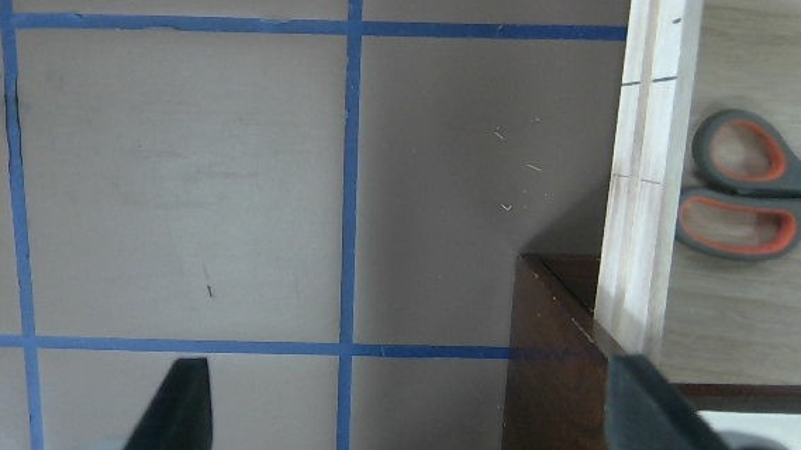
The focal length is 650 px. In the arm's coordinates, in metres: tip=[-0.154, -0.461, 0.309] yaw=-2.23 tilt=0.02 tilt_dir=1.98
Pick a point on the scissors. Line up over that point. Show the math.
Scissors: pixel (746, 217)
Where the gripper would land: (376, 207)
Offset right in the picture: about 0.209 m
Offset up in the picture: about 0.009 m
Picture right, in the arm's axes = (cos(yaw), sin(yaw)) = (cos(-2.23), sin(-2.23)) = (-0.612, -0.790)
Picture up, in the arm's axes = (-sin(yaw), cos(yaw)) = (0.790, -0.612)
Move = offset right * picture right + offset up * picture up = 0.209 * (-0.612, -0.790) + 0.009 * (0.790, -0.612) = (-0.121, -0.171) m
Goal = tip + move = (-0.154, -0.461) + (-0.121, -0.171) = (-0.275, -0.632) m
Distance to move = sqrt((-0.121)^2 + (-0.171)^2) = 0.209 m
Lined up before the move (within 0.02 m)? 0.209 >= 0.02, so no
